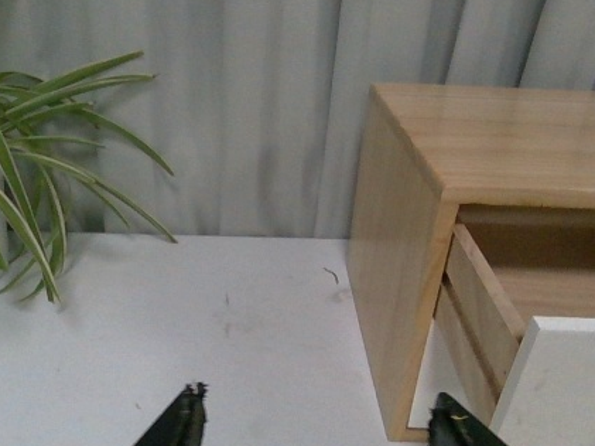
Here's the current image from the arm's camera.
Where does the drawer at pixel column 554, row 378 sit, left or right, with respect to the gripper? right
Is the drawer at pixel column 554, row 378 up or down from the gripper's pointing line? down
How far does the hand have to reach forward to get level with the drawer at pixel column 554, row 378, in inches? 4.1 inches
